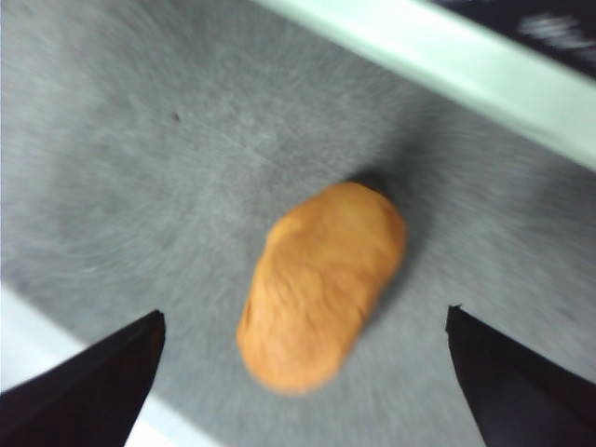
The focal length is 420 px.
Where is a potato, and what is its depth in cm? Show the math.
Pixel: (321, 284)
Endpoints: (258, 380), (370, 188)
Apparent size = sqrt((370 - 258)**2 + (380 - 188)**2) = 222 px
Physical size ~ 8.8 cm
Distance = focal length * physical size / apparent size = 420 * 8.8 / 222 = 16.6 cm
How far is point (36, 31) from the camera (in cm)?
23.3
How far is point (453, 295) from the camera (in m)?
0.188
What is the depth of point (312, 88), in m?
0.196
